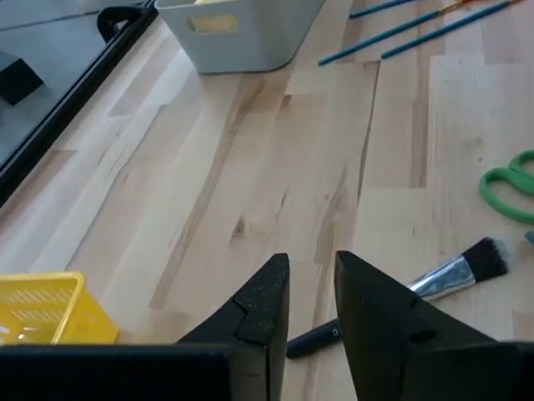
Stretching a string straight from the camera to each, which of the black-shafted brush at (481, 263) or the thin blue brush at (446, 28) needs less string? The black-shafted brush.
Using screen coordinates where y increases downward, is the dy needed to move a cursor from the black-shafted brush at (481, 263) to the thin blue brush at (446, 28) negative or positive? Negative.
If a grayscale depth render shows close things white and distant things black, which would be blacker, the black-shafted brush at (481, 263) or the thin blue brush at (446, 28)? The thin blue brush.
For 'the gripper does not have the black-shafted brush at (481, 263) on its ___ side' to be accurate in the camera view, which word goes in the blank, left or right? Left.
